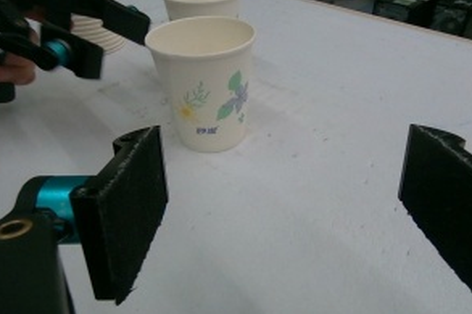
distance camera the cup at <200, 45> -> Its depth is about 27.6 centimeters.
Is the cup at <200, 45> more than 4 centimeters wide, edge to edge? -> Yes
